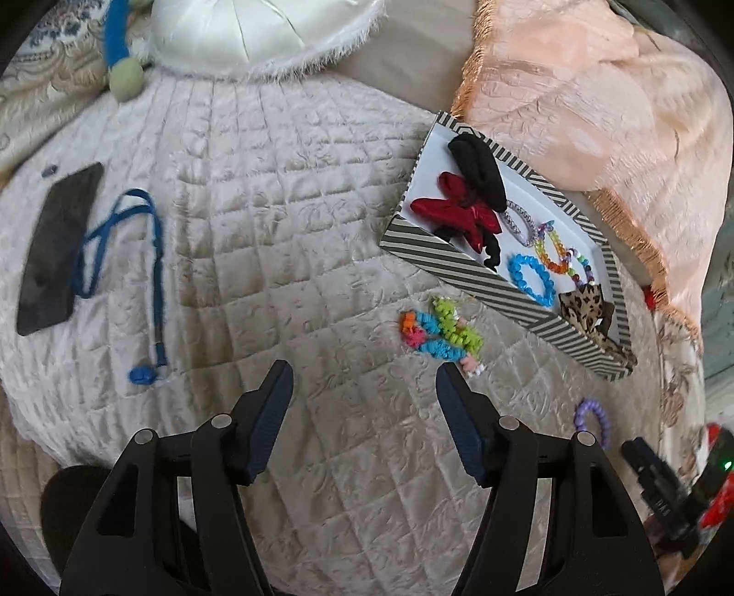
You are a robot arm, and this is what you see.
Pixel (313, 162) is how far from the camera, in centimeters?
23 cm.
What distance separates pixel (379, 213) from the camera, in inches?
9 in.
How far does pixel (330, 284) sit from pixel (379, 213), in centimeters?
8 cm.
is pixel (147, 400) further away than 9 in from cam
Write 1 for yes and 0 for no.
0
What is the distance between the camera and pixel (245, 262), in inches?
7 in.
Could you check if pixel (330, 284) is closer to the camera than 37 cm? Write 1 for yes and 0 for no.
1
